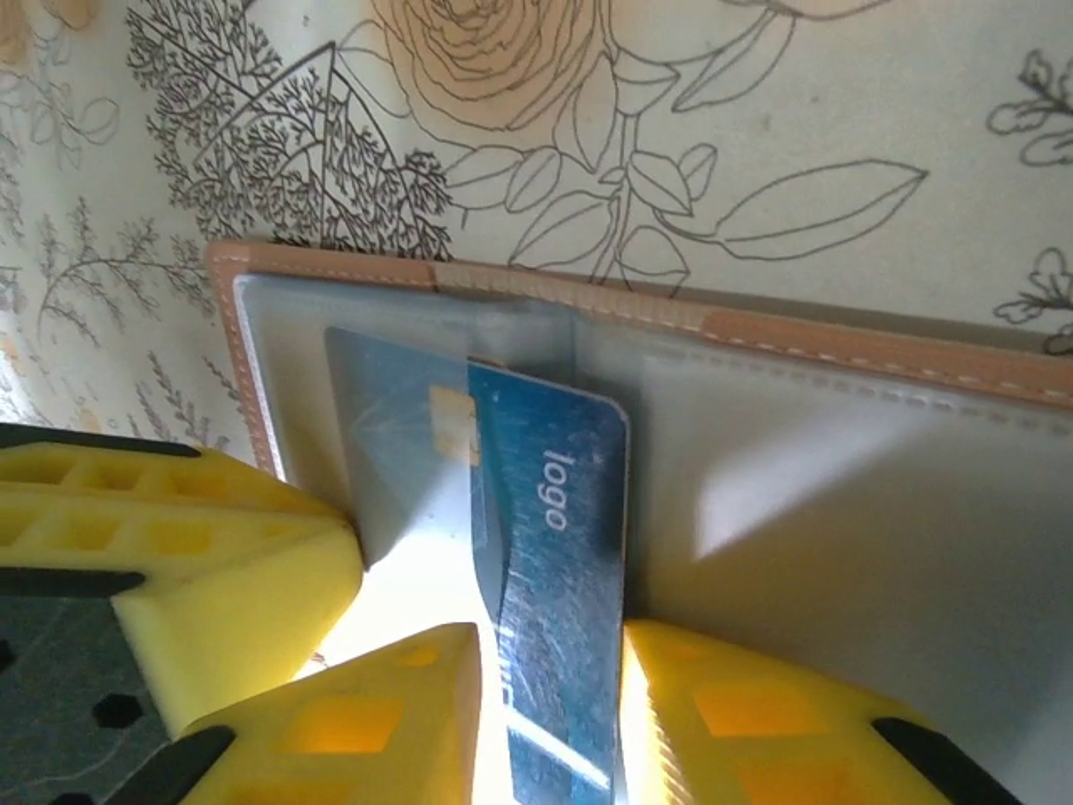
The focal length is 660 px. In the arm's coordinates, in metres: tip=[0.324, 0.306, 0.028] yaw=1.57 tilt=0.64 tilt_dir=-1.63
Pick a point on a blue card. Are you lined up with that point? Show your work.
Blue card: pixel (547, 488)
Going straight down, the gripper lands at: (562, 638)
Offset right in the picture ~ -0.002 m
Offset up in the picture ~ 0.024 m
Picture right, in the arm's axes = (cos(yaw), sin(yaw)) = (cos(1.57), sin(1.57)) = (0.001, 1.000)
Picture up, in the arm's axes = (-sin(yaw), cos(yaw)) = (-1.000, 0.001)
Move = offset right * picture right + offset up * picture up = -0.002 * (0.001, 1.000) + 0.024 * (-1.000, 0.001) = (-0.024, -0.002) m
Target = tip + move = (0.324, 0.306) + (-0.024, -0.002) = (0.300, 0.304) m
Length of the move = sqrt((-0.024)**2 + (-0.002)**2) = 0.024 m
Lined up (within 0.02 m)? 0.024 >= 0.02, so no
